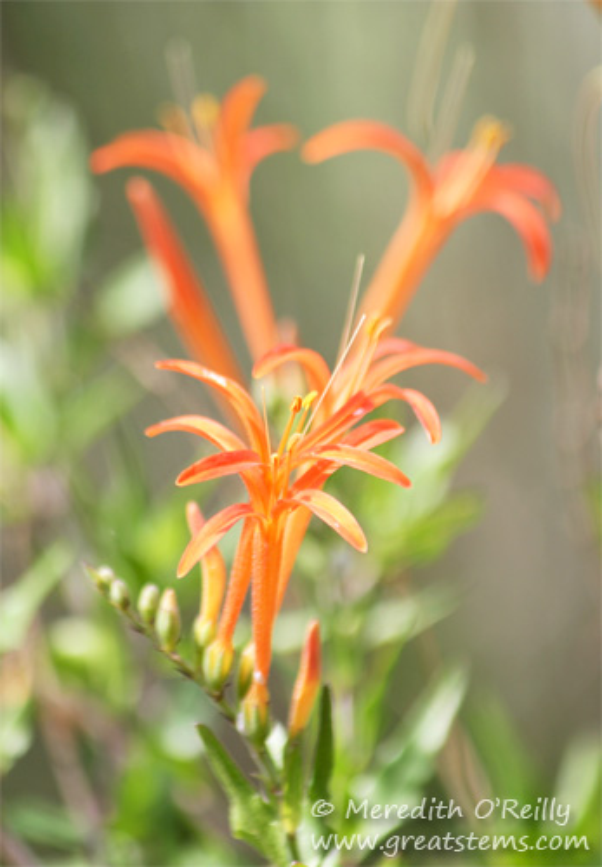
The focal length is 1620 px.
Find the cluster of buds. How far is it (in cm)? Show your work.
Position in the image: (215, 645)
Edges: (103, 566), (307, 722)
Size in pixels = √((307 − 103)² + (722 − 566)²) = 257 px
Physical size ≈ 3.3 cm
Depth = focal length × physical size / size in pixels = 1620 × 3.3 / 257 = 20.8 cm
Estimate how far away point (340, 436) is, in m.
0.203
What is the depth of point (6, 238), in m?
0.311
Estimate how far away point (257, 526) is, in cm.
20.1
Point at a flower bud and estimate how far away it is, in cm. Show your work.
Position in the image: (306, 682)
Edges: (295, 736), (316, 621)
Size in pixels = √((316 − 295)² + (736 − 621)²) = 117 px
Physical size ≈ 1.5 cm
Depth = focal length × physical size / size in pixels = 1620 × 1.5 / 117 = 20.8 cm
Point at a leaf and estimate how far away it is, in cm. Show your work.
Position in the image: (418, 741)
Edges: (382, 801), (462, 668)
Size in pixels = √((462 − 382)² + (801 − 668)²) = 155 px
Physical size ≈ 2.3 cm
Depth = focal length × physical size / size in pixels = 1620 × 2.3 / 155 = 24.0 cm
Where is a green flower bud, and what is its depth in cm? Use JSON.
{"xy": [169, 621], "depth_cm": 20.5}
